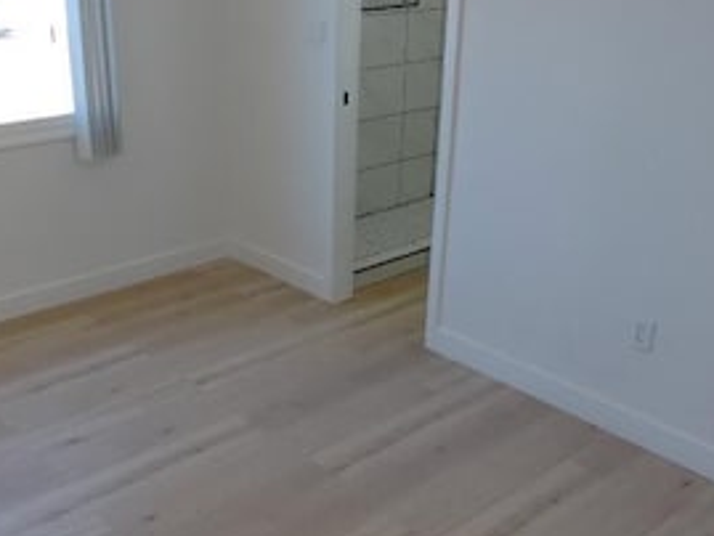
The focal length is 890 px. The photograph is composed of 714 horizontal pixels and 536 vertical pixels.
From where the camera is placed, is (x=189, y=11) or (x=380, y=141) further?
(x=380, y=141)

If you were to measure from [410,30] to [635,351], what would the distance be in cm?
273

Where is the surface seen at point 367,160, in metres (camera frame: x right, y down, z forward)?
(0.05, -0.64, 5.30)

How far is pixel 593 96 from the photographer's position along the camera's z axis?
10.4ft

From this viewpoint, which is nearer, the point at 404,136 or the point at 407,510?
the point at 407,510

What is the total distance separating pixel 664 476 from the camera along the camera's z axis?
3.15 meters

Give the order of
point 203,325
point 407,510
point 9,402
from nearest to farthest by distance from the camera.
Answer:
1. point 407,510
2. point 9,402
3. point 203,325

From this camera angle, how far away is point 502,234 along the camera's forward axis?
11.7 ft

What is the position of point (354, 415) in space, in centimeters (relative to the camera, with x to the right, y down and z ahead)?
(-2, 56, 342)

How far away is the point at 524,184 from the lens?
136 inches

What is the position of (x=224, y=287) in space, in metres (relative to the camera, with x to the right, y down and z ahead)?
(-0.69, 0.10, 4.56)

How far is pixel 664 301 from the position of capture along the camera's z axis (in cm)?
315

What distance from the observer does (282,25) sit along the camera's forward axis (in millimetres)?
4240

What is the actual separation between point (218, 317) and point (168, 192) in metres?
0.82

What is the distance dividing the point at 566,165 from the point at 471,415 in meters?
1.00

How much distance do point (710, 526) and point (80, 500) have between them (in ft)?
6.53

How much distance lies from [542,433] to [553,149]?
1.04m

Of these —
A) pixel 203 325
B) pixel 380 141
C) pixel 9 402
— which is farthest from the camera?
pixel 380 141

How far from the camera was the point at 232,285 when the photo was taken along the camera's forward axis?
4.60 meters

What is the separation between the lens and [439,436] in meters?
3.31

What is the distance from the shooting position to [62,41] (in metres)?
4.00

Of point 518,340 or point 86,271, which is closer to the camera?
point 518,340

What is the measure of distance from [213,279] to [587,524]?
2431 mm
